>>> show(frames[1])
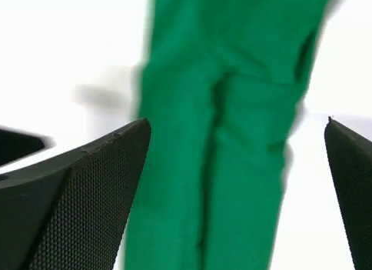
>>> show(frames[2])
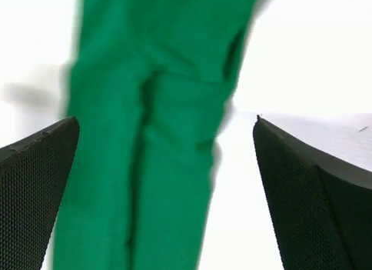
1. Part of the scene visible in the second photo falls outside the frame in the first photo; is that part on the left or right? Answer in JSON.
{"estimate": "right"}
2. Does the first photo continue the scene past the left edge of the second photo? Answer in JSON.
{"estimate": "yes"}
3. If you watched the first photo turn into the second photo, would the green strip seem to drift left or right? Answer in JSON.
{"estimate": "left"}
